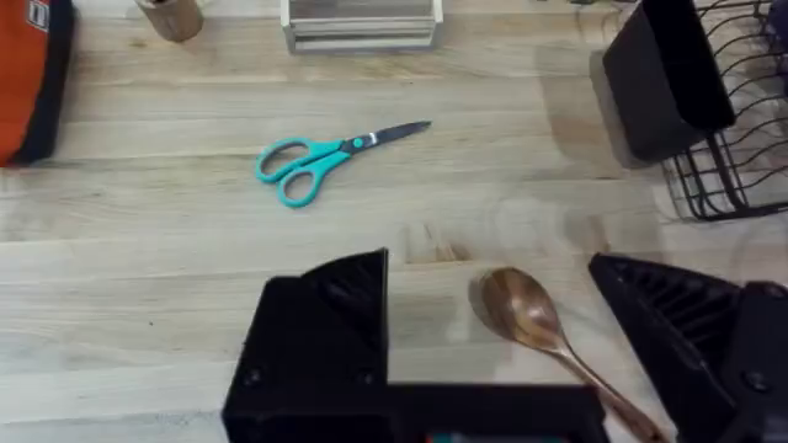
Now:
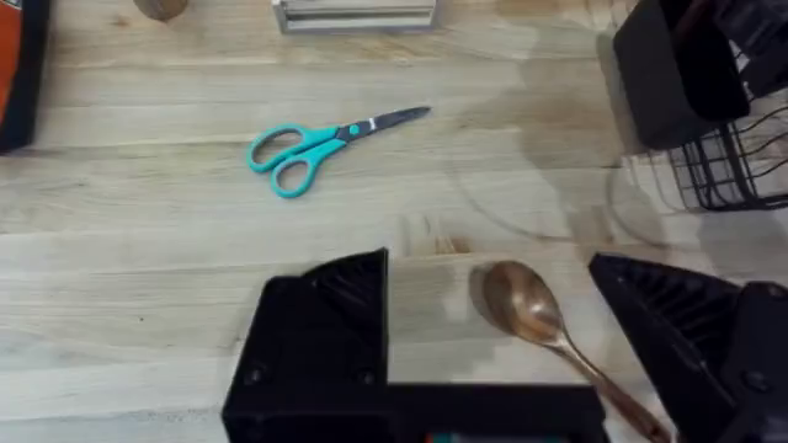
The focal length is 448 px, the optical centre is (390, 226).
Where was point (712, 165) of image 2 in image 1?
[703, 177]
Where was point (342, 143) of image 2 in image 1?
[347, 155]
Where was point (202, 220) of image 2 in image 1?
[212, 229]
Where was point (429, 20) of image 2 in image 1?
[429, 40]
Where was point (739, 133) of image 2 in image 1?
[728, 146]
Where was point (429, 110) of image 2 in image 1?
[429, 124]
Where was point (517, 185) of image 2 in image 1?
[515, 195]
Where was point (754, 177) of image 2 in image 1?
[744, 188]
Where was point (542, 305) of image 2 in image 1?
[540, 310]
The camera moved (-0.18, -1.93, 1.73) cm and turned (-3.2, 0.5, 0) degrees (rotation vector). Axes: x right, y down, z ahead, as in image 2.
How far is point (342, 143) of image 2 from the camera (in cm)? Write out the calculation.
Match in image 1: (347, 155)
Lens distortion: small
With the camera's turn undone = (347, 155) rotated by (3.2, -0.5, 0) degrees = (343, 129)
Parallax in y = 129 − 143 = -14 px
Pixels from centre = 129 − 226 = -97 px
Depth = (focal length × move down − pixels from centre × move ahead) / parallax = (448 × (-1.93) − (-97) × 1.73) / (-14) = (-864.64 − (-167.81)) / (-14) = -696.83 / (-14) = 49.8 cm
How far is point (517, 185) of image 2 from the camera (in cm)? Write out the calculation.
Match in image 1: (515, 195)
Lens distortion: small
With the camera's turn undone = (515, 195) rotated by (3.2, -0.5, 0) degrees = (511, 170)
Parallax in y = 170 − 185 = -15 px
Pixels from centre = 170 − 226 = -56 px
Depth = (focal length × move down − pixels from centre × move ahead) / parallax = (448 × (-1.93) − (-56) × 1.73) / (-15) = (-864.64 − (-96.88)) / (-15) = -767.76 / (-15) = 51.2 cm
